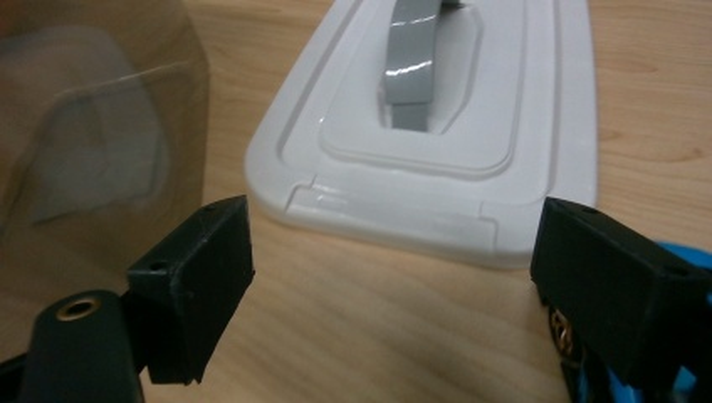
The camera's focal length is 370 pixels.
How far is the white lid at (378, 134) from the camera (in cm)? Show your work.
Actual span ≈ 17.2 cm
Opposite edges: (254, 134), (596, 134)
Span in pixels = 596 - 254 = 342 px
Distance = focal length · actual span / span in pixels = 370 · 17.2 / 342 = 18.6 cm
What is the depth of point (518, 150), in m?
0.174
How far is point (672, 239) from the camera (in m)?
0.148
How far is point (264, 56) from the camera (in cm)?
26.2
